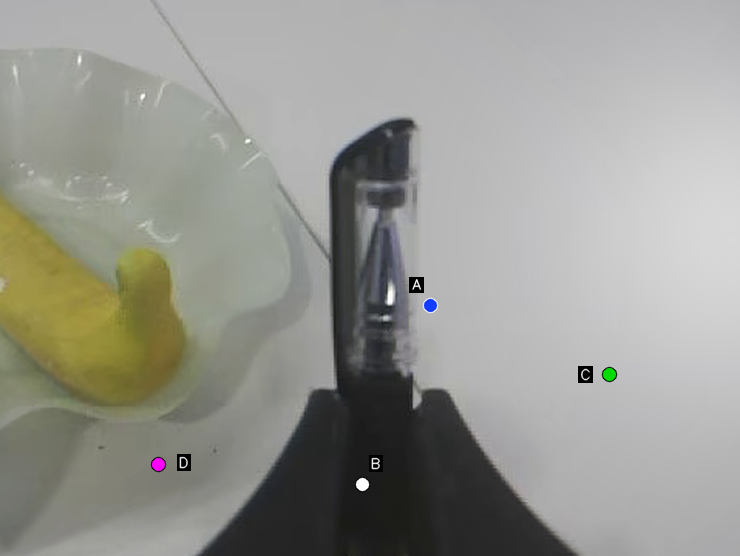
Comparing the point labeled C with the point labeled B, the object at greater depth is the point labeled C.
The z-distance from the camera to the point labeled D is 31cm.
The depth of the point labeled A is 40cm.
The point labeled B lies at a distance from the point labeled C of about 31cm.
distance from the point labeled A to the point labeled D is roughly 16cm
